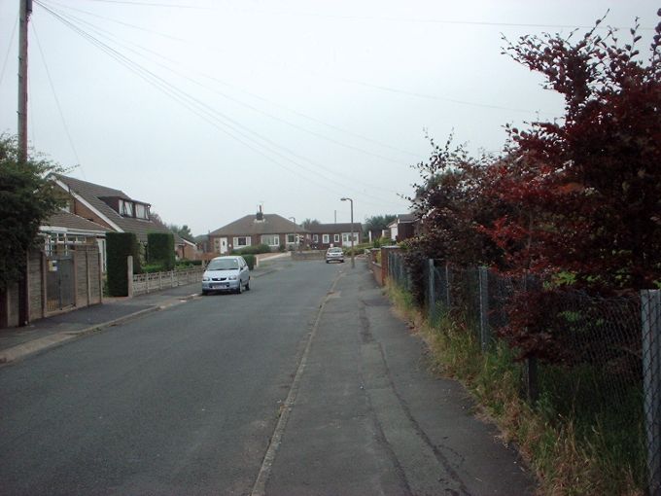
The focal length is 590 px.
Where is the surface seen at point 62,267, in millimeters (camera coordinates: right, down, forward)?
(-8046, 599, 17672)

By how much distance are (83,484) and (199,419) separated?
1898 mm

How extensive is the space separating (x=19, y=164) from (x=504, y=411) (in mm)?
13072

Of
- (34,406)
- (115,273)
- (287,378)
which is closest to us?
(34,406)

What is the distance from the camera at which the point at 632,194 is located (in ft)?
14.5

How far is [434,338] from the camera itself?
30.2 feet

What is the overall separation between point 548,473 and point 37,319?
1505cm

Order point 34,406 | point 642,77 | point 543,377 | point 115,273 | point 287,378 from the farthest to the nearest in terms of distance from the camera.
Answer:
point 115,273, point 287,378, point 34,406, point 543,377, point 642,77

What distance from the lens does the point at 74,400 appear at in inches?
297

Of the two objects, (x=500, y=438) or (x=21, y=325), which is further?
(x=21, y=325)

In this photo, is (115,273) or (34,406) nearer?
(34,406)

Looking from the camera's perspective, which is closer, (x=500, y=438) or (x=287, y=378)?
(x=500, y=438)

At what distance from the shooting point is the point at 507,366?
6312 mm

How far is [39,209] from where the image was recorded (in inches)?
554

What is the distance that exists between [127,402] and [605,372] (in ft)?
18.1

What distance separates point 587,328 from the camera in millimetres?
4664

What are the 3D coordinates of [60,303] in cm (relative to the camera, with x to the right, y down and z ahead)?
(-799, 166, 1742)

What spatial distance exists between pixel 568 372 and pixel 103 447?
436 cm

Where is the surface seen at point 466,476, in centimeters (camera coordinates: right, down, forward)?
(105, 176, 454)

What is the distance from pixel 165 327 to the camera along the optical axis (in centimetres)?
1503

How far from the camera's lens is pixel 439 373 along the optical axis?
25.9 feet

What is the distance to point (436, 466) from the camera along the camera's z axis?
15.7 ft

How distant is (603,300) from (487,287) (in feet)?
10.1
